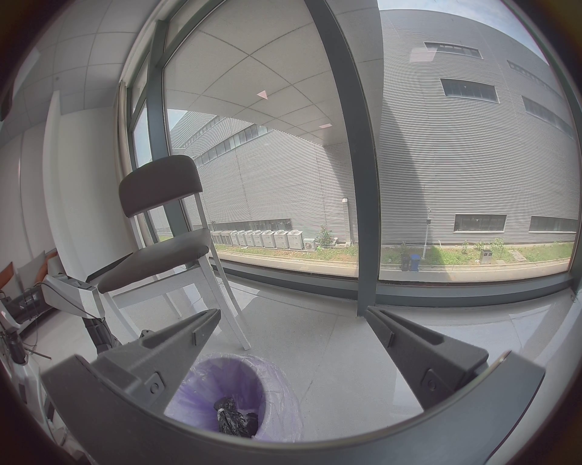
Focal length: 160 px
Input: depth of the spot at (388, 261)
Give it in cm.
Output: 57
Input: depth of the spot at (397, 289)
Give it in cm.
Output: 54
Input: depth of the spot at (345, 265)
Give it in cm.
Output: 69
